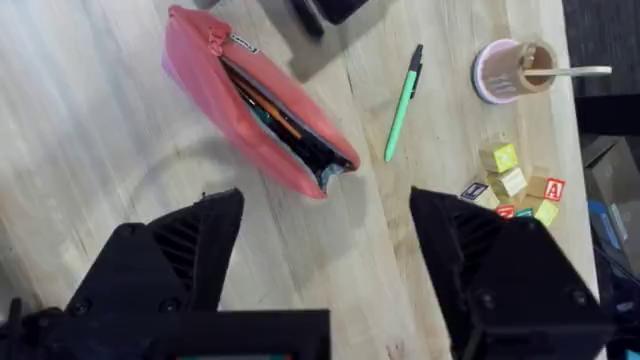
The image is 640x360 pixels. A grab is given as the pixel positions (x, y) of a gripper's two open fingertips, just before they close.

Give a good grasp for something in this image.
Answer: [[520, 34], [524, 103]]

